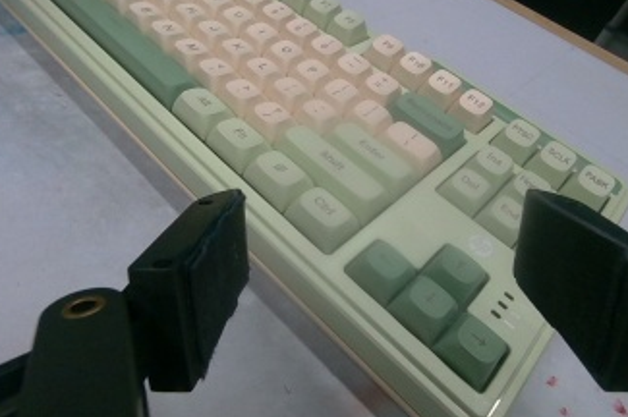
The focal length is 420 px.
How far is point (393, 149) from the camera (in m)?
0.18
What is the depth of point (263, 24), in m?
0.22
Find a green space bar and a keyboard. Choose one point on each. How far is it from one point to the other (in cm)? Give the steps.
Green space bar: at (134, 51), depth ≈ 18.6 cm
Keyboard: at (285, 105), depth ≈ 18.7 cm
Difference in the image plane ≈ 7.1 cm
Depth difference = 18.7 - 18.6 = 0.1 cm
Straight-line distance = sqrt(difference in the image plane^2 + depth difference^2) = sqrt(7.1^2 + 0.1^2) = 7.1 cm
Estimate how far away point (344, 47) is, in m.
0.23
